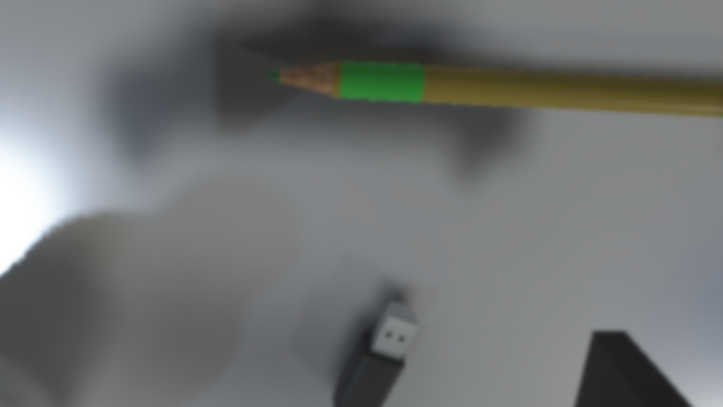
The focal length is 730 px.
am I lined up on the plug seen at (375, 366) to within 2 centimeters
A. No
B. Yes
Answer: A
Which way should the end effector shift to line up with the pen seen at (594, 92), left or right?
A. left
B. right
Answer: B
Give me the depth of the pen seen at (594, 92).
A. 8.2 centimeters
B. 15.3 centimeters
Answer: B
